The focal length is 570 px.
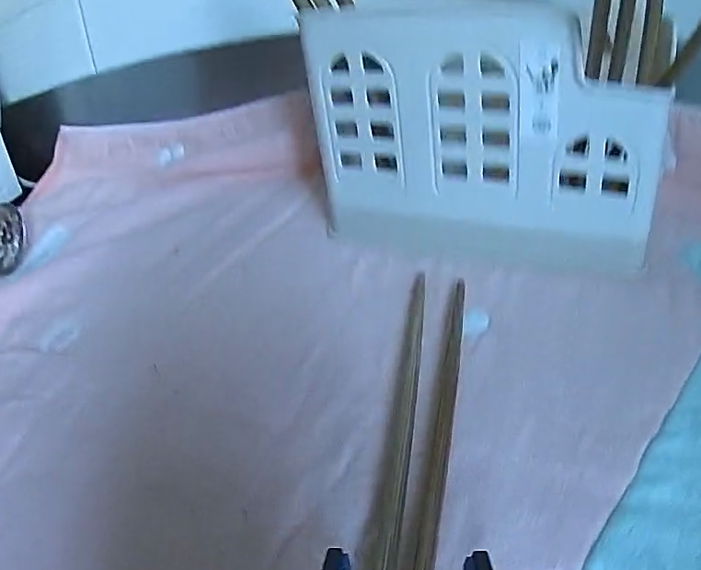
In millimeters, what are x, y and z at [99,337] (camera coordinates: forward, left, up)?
(305, 145, -24)

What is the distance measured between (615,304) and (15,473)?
30.7cm

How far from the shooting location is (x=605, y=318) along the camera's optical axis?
0.258 m

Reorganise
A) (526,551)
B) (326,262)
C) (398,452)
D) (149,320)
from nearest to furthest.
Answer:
1. (526,551)
2. (398,452)
3. (149,320)
4. (326,262)

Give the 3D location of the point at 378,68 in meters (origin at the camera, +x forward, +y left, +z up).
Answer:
(0.281, -0.012, 0.114)

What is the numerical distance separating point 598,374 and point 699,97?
24.3cm

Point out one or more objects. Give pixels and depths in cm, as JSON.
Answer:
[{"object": "metal slotted spoon", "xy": [4, 242], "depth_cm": 42.3}, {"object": "white utensil holder", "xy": [477, 141], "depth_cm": 28.0}]

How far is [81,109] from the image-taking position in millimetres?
559

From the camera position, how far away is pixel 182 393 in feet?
0.826

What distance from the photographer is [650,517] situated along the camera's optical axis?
6.40 inches

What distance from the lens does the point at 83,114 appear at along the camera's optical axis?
1.844 ft

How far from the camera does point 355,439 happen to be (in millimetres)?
213

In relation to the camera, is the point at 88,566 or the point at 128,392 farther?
the point at 128,392

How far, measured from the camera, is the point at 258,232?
37.7 cm

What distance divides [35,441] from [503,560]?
0.727ft

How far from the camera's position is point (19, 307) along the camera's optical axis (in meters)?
0.356

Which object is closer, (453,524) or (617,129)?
(453,524)

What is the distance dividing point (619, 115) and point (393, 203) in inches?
5.28
